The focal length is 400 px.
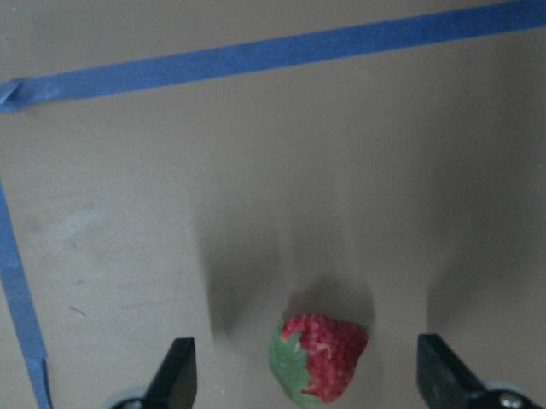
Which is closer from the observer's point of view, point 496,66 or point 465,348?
point 496,66

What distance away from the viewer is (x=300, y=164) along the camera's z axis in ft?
0.480

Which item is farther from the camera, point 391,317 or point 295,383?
point 391,317

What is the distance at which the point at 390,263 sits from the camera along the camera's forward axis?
0.505 ft

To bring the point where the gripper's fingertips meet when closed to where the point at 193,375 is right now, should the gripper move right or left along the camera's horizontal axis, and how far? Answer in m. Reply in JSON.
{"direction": "left", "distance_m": 0.042}

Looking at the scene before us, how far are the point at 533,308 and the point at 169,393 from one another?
0.465 feet

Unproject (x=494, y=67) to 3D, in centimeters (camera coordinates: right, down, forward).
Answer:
(7.8, -4.9, 14.0)

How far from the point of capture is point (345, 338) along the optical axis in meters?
0.139

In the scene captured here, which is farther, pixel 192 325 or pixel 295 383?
pixel 192 325

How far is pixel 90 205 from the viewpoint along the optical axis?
14.9cm

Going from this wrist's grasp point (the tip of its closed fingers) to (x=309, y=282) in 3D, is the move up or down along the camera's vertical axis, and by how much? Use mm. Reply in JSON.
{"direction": "up", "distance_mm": 28}

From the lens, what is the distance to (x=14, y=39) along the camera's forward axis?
0.138m

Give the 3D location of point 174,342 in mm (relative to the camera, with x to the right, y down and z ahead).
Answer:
(-36, 49, 143)

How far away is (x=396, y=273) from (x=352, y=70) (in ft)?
0.258

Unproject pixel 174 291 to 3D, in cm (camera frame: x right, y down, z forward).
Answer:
(-3.9, 3.4, 15.6)

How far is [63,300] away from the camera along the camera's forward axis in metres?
0.156

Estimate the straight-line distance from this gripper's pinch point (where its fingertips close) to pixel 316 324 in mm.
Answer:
27

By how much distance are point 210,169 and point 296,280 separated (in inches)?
2.15

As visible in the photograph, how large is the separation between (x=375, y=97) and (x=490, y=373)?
12.3 centimetres

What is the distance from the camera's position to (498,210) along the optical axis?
0.150m

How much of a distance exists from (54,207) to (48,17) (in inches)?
2.65

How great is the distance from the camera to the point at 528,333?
0.524 ft

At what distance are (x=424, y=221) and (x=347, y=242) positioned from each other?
0.030 metres

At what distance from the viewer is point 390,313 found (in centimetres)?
15.8

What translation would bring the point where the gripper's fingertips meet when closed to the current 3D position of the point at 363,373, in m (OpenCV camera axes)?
(0.024, 0.012, 0.003)
